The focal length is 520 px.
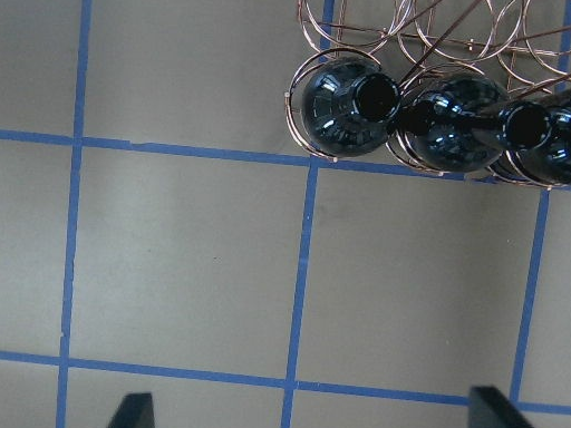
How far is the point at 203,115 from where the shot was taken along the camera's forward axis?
1.710ft

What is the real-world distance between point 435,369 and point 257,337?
0.192 m

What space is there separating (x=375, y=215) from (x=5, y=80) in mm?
404

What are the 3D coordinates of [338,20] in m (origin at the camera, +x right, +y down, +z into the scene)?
(0.052, -0.192, 0.509)

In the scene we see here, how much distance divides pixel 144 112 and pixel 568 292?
1.556 ft

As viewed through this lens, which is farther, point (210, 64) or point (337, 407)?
point (337, 407)

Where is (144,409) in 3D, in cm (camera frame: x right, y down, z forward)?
(-3.7, 5.1, 13.4)

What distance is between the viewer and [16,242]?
536mm

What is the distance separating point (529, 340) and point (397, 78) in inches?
12.01

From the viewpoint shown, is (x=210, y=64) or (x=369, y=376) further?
(x=369, y=376)

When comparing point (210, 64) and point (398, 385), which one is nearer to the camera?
point (210, 64)

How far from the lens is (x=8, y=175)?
0.528 m

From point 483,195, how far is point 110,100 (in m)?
0.391

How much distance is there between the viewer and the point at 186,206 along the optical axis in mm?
532

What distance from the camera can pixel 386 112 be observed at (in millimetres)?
270

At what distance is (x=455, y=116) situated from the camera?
343 millimetres

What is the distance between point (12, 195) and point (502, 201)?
50.5 cm

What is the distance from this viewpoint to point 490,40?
1.503 feet

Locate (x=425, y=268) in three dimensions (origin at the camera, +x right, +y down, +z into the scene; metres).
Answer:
(0.145, 0.056, 0.538)

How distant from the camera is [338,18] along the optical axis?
1.671 feet

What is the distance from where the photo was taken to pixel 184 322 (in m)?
0.545
